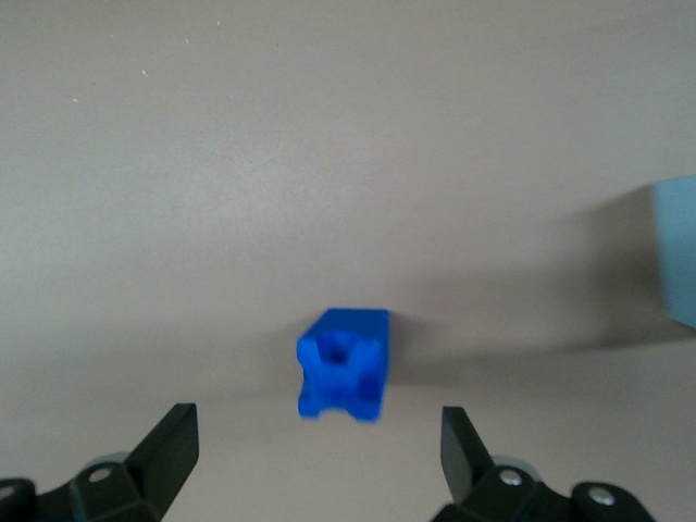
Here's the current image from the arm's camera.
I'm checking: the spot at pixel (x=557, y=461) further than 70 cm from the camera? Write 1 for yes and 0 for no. 0
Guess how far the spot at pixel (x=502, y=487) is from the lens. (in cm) 9.1 cm
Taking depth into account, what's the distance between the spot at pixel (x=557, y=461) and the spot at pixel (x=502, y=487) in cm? 24.4 cm
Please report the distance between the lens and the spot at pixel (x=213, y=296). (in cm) 31.3 cm
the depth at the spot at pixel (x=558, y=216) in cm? 27.5 cm
